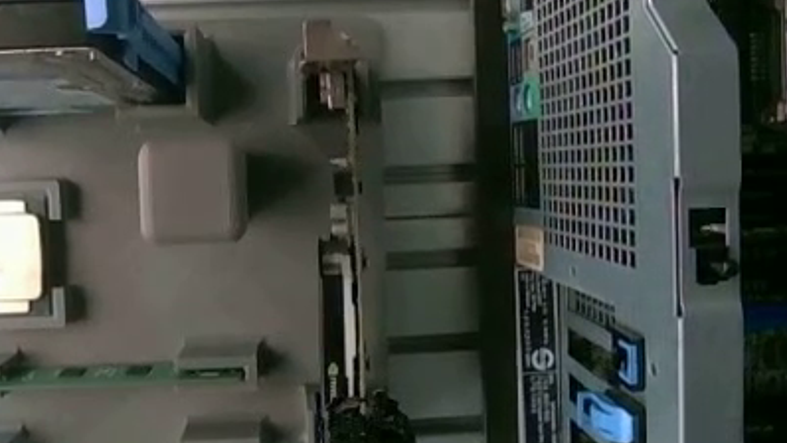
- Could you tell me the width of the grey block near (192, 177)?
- Close to 2.9 centimeters.
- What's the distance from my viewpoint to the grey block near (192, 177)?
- I'd estimate 21.7 centimeters.
